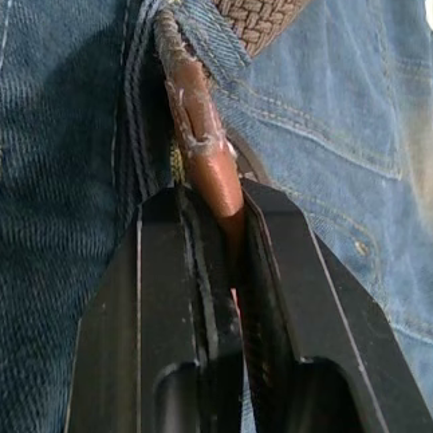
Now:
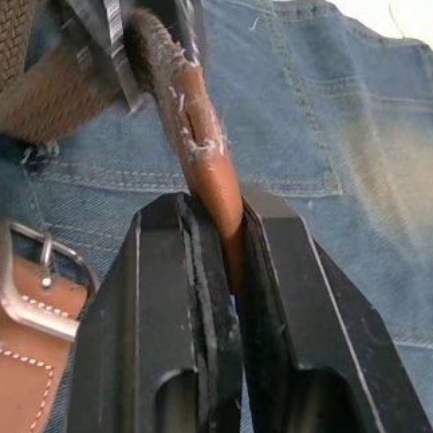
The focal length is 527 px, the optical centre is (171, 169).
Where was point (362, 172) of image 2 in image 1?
[418, 162]
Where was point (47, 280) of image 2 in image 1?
hidden
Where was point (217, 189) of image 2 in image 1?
moved
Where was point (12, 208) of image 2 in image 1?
hidden
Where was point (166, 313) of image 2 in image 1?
on the gripper
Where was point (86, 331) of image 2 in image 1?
on the gripper
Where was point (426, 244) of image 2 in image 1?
out of view
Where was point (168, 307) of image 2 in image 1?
on the gripper
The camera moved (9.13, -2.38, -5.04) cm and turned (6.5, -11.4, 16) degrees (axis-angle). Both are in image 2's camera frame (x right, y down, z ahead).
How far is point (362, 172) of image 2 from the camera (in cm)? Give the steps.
In image 1: (418, 162)
Lens distortion: small
With the camera's turn undone = (418, 162) rotated by (-6.5, 11.4, -16) degrees = (554, 132)
Disparity in x = 554 − 362 = 192 px
Pixels from centre = 554 − 171 = 383 px
Depth = (focal length × move right − pixels from centre × move ahead) ÷ disparity = (527 × 9.13 − 383 × (-5.04)) ÷ 192 = (4811.51 − (-1930.32)) ÷ 192 = 6741.83 ÷ 192 = 35.1 cm
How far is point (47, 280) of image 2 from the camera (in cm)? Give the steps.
In image 1: hidden, so can't triangulate
Estimated depth ≈ 16.9 cm
